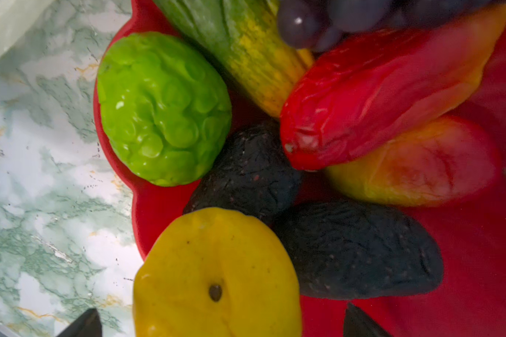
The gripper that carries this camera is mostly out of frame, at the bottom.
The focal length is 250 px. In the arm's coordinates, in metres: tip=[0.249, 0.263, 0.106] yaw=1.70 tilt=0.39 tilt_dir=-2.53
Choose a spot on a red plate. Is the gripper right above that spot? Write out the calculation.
Red plate: at (479, 271)
Spot straight below the gripper: (218, 320)
Offset right in the image: about 0.123 m
Offset up in the image: about 0.004 m
Image right, in the arm's axes = (cos(yaw), sin(yaw)) = (cos(1.70), sin(1.70)) = (-0.129, 0.992)
Image up, in the arm's axes = (-sin(yaw), cos(yaw)) = (-0.992, -0.129)
Move = offset right * image right + offset up * image up = 0.123 * (-0.129, 0.992) + 0.004 * (-0.992, -0.129) = (-0.020, 0.121) m
Target = tip + move = (0.249, 0.263) + (-0.020, 0.121) = (0.229, 0.384) m
Length of the move = sqrt((-0.020)^2 + 0.121^2) = 0.123 m
Lined up (within 0.02 m)? 0.123 >= 0.02, so no
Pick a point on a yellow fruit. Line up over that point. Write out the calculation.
Yellow fruit: at (216, 301)
Spot straight below the gripper: (218, 320)
Offset right in the image: about -0.001 m
Offset up in the image: about 0.009 m
Image right, in the arm's axes = (cos(yaw), sin(yaw)) = (cos(1.70), sin(1.70)) = (-0.129, 0.992)
Image up, in the arm's axes = (-sin(yaw), cos(yaw)) = (-0.992, -0.129)
Move = offset right * image right + offset up * image up = -0.001 * (-0.129, 0.992) + 0.009 * (-0.992, -0.129) = (-0.009, -0.002) m
Target = tip + move = (0.249, 0.263) + (-0.009, -0.002) = (0.240, 0.261) m
Length of the move = sqrt((-0.009)^2 + (-0.002)^2) = 0.009 m
Lined up before the move (within 0.02 m)? 0.009 < 0.02, so yes
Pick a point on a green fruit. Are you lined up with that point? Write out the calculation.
Green fruit: at (161, 107)
Spot straight below the gripper: (218, 320)
Offset right in the image: about -0.024 m
Offset up in the image: about 0.077 m
Image right, in the arm's axes = (cos(yaw), sin(yaw)) = (cos(1.70), sin(1.70)) = (-0.129, 0.992)
Image up, in the arm's axes = (-sin(yaw), cos(yaw)) = (-0.992, -0.129)
Move = offset right * image right + offset up * image up = -0.024 * (-0.129, 0.992) + 0.077 * (-0.992, -0.129) = (-0.073, -0.034) m
Target = tip + move = (0.249, 0.263) + (-0.073, -0.034) = (0.176, 0.229) m
Length of the move = sqrt((-0.073)^2 + (-0.034)^2) = 0.081 m
Lined up (within 0.02 m)? 0.081 >= 0.02, so no
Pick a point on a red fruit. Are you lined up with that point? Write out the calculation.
Red fruit: at (383, 92)
Spot straight below the gripper: (218, 320)
Offset right in the image: about 0.056 m
Offset up in the image: about 0.079 m
Image right, in the arm's axes = (cos(yaw), sin(yaw)) = (cos(1.70), sin(1.70)) = (-0.129, 0.992)
Image up, in the arm's axes = (-sin(yaw), cos(yaw)) = (-0.992, -0.129)
Move = offset right * image right + offset up * image up = 0.056 * (-0.129, 0.992) + 0.079 * (-0.992, -0.129) = (-0.086, 0.045) m
Target = tip + move = (0.249, 0.263) + (-0.086, 0.045) = (0.163, 0.308) m
Length of the move = sqrt((-0.086)^2 + 0.045^2) = 0.097 m
Lined up (within 0.02 m)? 0.097 >= 0.02, so no
